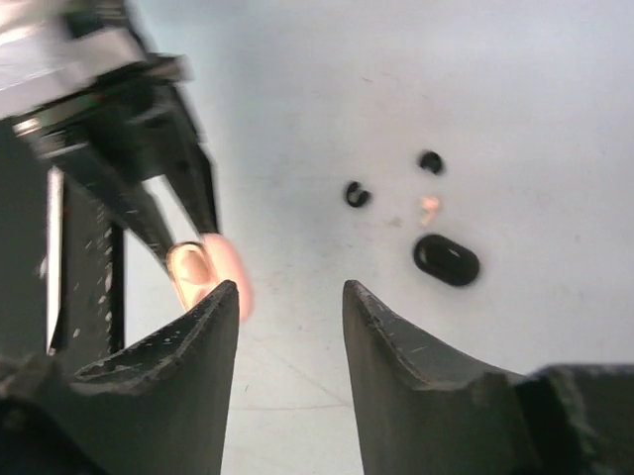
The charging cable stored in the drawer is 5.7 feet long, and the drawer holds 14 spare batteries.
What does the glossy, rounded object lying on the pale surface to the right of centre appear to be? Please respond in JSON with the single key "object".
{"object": "earbud case"}
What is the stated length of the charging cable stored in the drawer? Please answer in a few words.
5.7 feet
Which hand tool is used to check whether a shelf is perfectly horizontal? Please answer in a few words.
A spirit level
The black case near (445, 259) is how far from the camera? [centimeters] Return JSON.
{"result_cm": 40.9}
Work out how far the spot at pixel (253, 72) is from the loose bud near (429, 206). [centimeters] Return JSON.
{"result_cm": 22.6}
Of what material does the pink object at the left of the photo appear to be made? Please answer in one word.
Plastic
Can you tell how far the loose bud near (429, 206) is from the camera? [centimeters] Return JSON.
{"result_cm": 43.4}
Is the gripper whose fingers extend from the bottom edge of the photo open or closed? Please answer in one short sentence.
The gripper is open.
